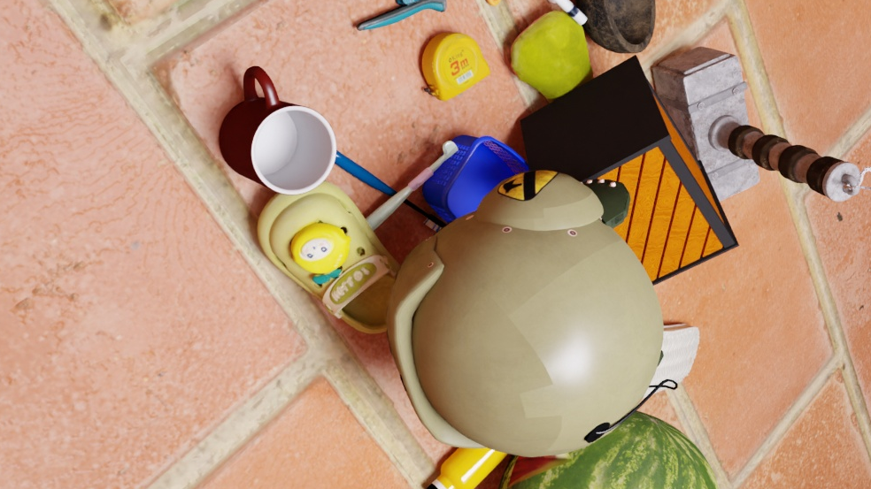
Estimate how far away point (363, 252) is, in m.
0.699
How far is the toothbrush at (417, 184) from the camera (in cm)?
78.5
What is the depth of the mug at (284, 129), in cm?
68.0
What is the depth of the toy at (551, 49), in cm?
86.4
